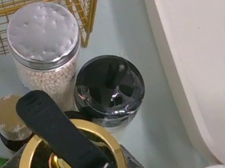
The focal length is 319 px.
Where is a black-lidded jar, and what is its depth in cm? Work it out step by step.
Position in the image: (109, 88)
Opposite edges: (78, 73), (139, 105)
Span in pixels = √((139 - 78)² + (105 - 73)²) = 69 px
Actual span ≈ 6.1 cm
Distance from the camera = focal length · actual span / span in pixels = 319 · 6.1 / 69 = 28.2 cm
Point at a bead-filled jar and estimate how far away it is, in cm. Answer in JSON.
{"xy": [43, 47], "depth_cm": 24.4}
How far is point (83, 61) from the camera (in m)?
0.407
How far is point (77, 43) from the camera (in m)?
0.251
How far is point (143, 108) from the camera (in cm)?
39.1
